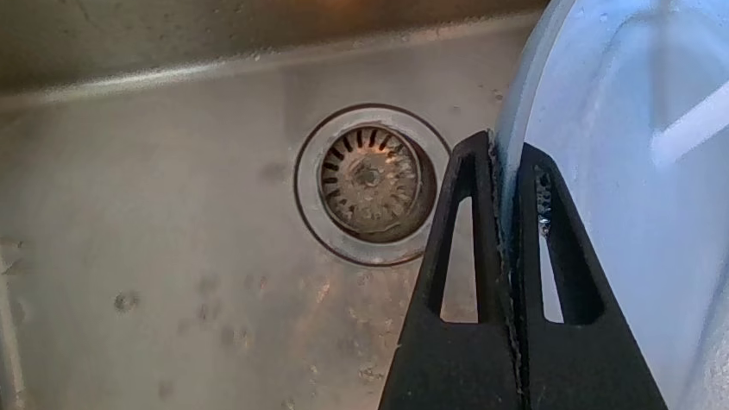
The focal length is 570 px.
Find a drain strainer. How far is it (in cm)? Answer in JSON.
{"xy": [373, 157], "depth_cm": 40.9}
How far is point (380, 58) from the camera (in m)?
0.43
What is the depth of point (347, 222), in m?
0.39
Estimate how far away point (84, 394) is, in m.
0.32
